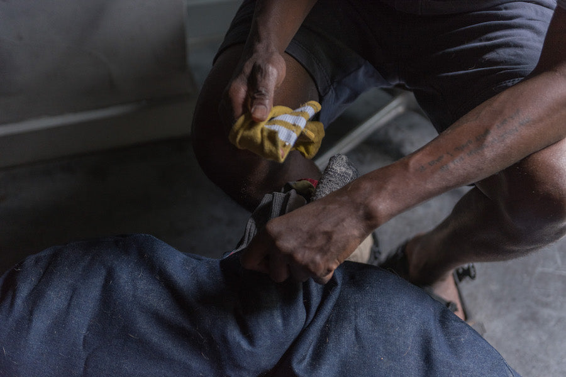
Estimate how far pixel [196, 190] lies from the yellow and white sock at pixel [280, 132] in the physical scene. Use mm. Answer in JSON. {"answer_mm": 586}
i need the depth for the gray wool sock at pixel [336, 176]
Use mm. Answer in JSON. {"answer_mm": 973}
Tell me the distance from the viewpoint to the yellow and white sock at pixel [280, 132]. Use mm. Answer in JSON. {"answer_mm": 903}
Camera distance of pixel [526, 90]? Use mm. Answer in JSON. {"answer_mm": 911}
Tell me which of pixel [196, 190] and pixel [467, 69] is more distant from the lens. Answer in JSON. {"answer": "pixel [196, 190]"}
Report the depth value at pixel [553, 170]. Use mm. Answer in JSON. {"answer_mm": 942}
